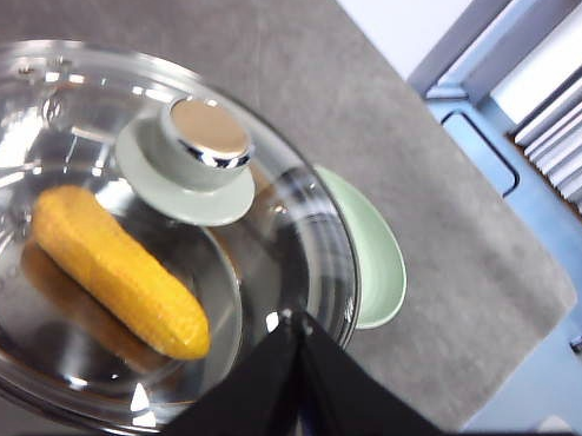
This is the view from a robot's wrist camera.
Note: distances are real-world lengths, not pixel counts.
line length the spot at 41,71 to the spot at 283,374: 258 mm
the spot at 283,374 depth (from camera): 101 mm
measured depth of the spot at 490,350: 598 mm
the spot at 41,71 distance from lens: 293 mm
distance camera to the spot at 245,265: 385 mm
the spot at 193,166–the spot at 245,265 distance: 160 mm
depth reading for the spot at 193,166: 235 mm
